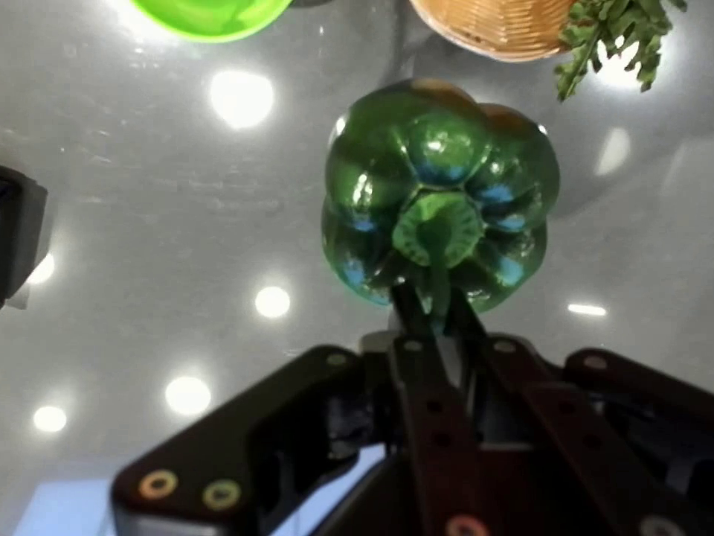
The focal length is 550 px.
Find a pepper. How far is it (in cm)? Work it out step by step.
Pixel: (442, 170)
Endpoints: (325, 174), (545, 223)
Apparent span = √((545 - 325)² + (223 - 174)²) = 225 px
Physical span ≈ 7.8 cm
Depth = focal length × physical span / apparent span = 550 × 7.8 / 225 = 19.1 cm
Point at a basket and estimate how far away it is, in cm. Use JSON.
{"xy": [505, 28], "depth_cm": 29.6}
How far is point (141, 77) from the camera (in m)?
0.34
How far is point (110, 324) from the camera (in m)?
0.44
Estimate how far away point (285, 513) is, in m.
0.10
